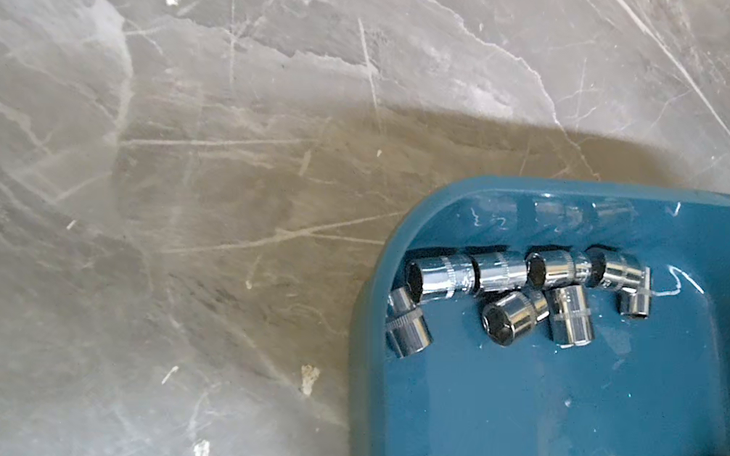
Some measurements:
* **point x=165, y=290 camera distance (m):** 0.18
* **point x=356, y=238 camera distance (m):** 0.21
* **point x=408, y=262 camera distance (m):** 0.21
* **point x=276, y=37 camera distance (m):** 0.22
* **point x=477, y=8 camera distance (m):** 0.26
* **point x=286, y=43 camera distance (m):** 0.22
